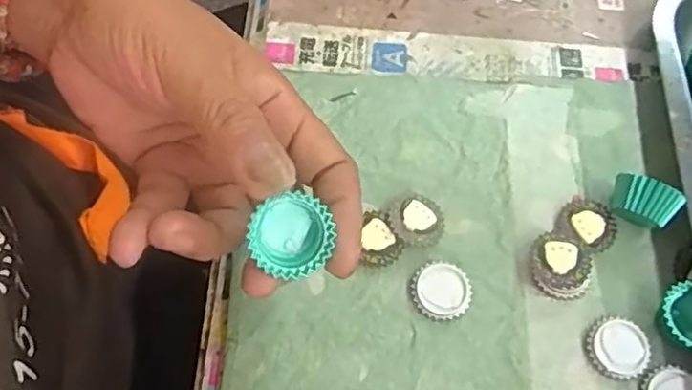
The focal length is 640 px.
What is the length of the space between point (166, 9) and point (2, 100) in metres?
0.222

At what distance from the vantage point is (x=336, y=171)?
0.853 ft

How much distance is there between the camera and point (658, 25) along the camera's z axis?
0.364 meters

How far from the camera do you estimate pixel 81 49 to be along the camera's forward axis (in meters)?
0.247

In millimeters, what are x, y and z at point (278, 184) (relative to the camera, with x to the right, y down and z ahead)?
(-24, -4, 223)

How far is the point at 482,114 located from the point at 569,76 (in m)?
0.060

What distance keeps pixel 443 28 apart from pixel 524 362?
0.194 m

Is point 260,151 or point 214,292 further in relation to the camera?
point 214,292

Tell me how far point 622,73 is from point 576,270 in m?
0.133

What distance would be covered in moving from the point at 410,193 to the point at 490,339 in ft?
0.268

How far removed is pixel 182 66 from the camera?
0.231 m

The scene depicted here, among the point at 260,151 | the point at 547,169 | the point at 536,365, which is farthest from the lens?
the point at 547,169

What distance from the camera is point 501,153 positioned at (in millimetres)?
339

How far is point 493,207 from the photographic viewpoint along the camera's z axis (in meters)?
0.327

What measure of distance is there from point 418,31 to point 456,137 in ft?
0.238

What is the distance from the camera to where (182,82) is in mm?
232

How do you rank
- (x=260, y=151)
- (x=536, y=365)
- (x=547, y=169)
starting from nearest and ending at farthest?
(x=260, y=151) → (x=536, y=365) → (x=547, y=169)

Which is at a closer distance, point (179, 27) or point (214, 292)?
point (179, 27)

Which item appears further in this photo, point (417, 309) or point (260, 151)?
point (417, 309)

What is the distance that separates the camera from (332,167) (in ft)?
0.854

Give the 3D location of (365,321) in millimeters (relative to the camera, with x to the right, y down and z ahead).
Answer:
(9, 59, 299)

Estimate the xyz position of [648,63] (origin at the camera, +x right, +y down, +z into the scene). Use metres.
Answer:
(0.176, -0.076, 0.371)

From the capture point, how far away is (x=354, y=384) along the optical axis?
0.940ft
